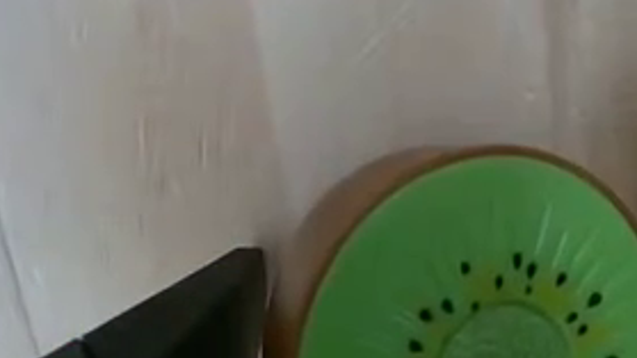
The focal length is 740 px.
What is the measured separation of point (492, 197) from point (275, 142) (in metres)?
0.035

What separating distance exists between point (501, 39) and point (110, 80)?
0.179ft

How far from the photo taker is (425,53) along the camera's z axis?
0.329 feet

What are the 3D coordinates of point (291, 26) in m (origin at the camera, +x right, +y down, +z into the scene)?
(-0.003, -0.021, 0.102)

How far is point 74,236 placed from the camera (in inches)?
4.50

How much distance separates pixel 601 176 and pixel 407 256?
0.116 feet

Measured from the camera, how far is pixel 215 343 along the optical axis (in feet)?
0.287

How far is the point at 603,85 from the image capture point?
98 millimetres

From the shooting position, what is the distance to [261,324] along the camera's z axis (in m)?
0.107

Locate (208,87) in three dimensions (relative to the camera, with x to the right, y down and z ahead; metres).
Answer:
(-0.015, -0.013, 0.106)

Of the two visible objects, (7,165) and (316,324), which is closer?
(316,324)

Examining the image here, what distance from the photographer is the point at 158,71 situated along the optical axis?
4.17 inches

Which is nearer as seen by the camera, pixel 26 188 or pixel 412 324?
pixel 412 324

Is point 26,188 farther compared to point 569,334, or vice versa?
point 26,188

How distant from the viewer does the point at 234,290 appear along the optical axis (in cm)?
9.3

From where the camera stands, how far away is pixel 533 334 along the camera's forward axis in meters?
0.086

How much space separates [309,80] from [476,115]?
0.024 m

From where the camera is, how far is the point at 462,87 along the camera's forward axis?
0.330ft

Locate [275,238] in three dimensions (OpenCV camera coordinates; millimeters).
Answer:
(-6, 9, 110)
